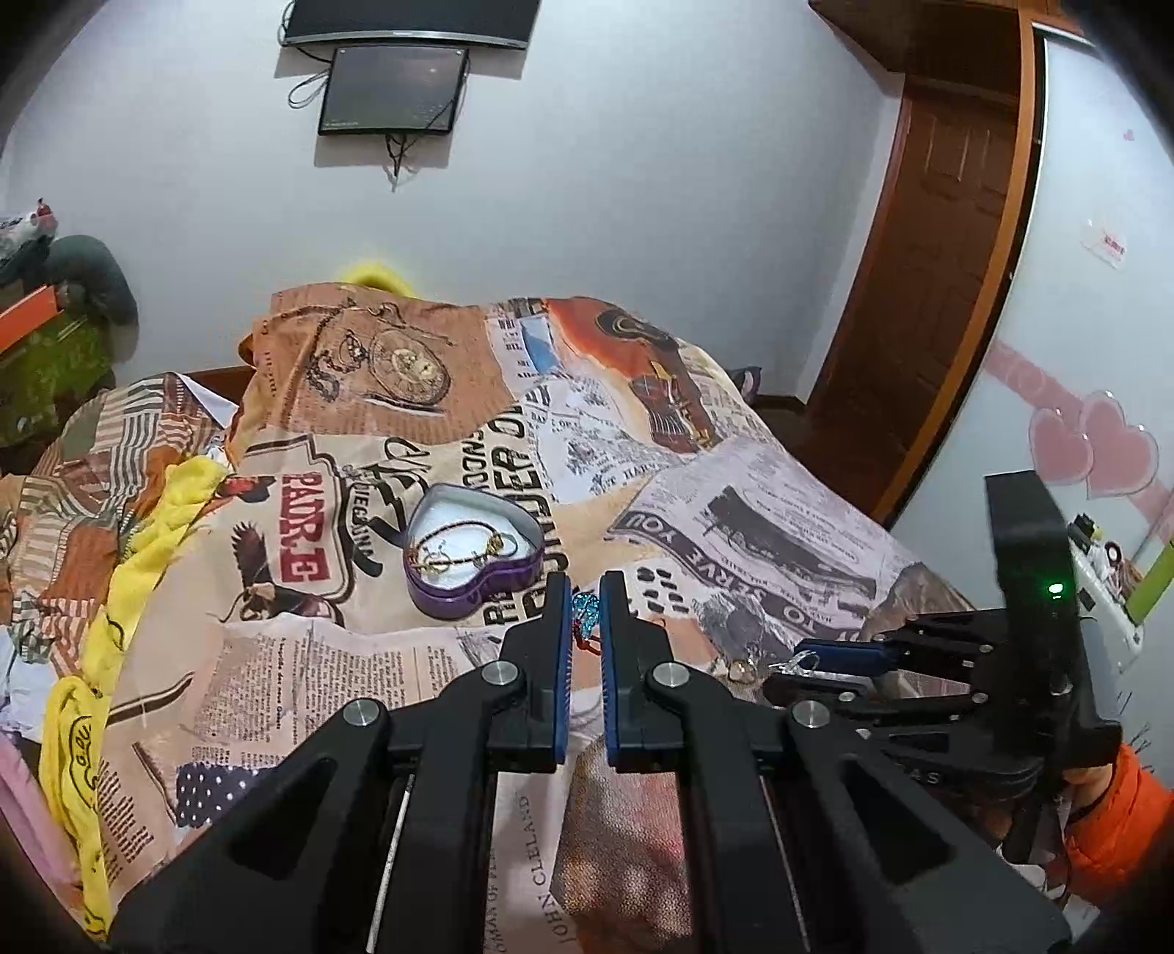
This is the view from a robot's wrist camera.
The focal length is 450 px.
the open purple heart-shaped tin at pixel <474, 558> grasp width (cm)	9.9
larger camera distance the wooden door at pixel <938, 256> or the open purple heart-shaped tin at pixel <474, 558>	wooden door
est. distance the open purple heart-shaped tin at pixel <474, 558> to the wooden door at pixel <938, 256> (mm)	2091
